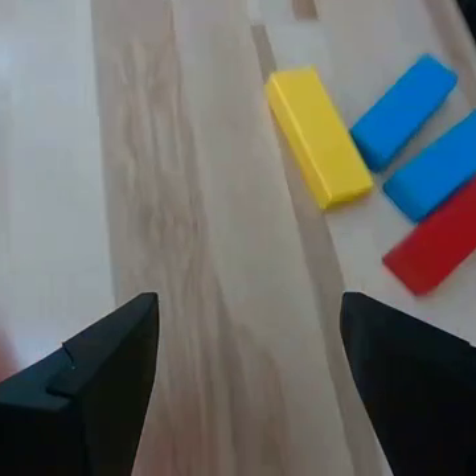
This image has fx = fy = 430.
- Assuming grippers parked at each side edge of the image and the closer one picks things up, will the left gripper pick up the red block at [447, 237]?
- No
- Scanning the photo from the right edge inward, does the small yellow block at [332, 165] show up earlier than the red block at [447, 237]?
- No
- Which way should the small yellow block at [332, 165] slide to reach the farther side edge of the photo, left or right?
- Left
